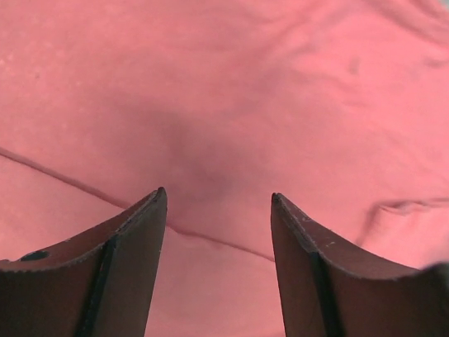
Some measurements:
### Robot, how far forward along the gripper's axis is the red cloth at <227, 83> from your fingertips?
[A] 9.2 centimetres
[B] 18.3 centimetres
[A]

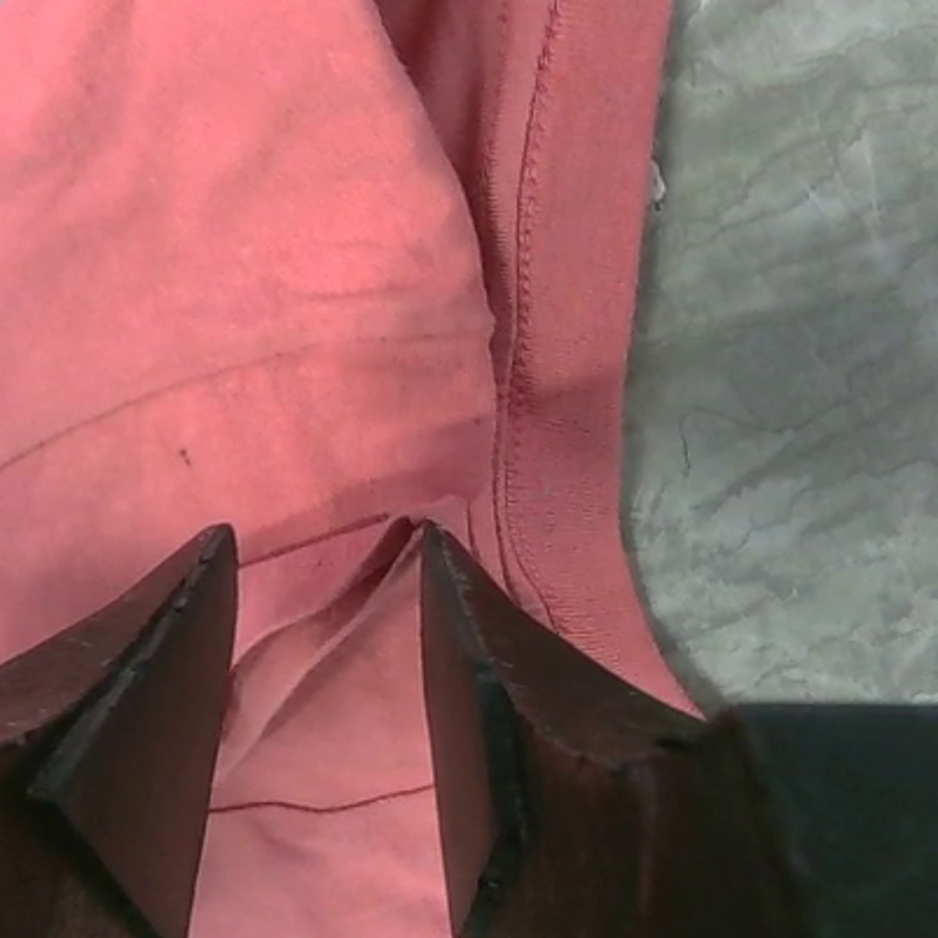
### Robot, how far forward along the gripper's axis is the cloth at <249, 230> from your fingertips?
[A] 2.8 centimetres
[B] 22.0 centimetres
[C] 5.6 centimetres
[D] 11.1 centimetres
[C]

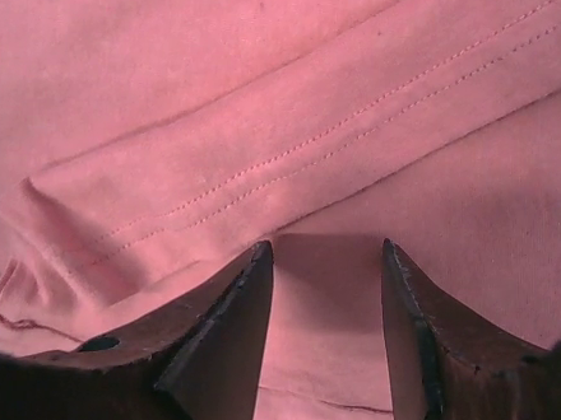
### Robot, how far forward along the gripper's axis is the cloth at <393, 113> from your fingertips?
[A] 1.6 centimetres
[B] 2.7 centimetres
[B]

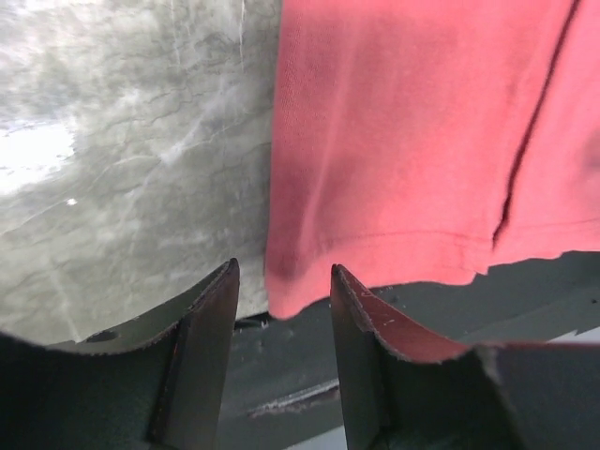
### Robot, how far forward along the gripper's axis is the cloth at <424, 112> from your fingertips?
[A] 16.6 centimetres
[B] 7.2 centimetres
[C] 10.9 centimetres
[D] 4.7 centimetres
[B]

